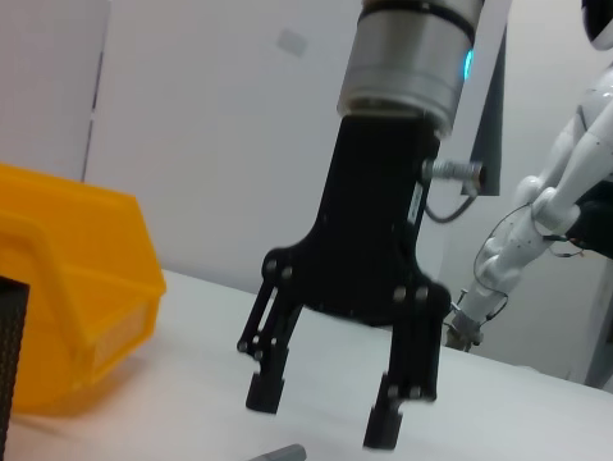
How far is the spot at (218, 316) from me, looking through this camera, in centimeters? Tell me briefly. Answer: The depth of the spot at (218, 316) is 72 centimeters.
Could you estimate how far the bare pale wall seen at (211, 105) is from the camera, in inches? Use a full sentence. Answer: Relative to the camera, the bare pale wall seen at (211, 105) sits at a depth of 32 inches.
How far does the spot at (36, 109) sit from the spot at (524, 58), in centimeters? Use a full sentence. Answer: The spot at (524, 58) and the spot at (36, 109) sit about 196 centimeters from each other.
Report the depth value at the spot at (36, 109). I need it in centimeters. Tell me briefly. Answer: The spot at (36, 109) is at a depth of 74 centimeters.
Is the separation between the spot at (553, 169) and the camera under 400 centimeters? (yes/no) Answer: yes
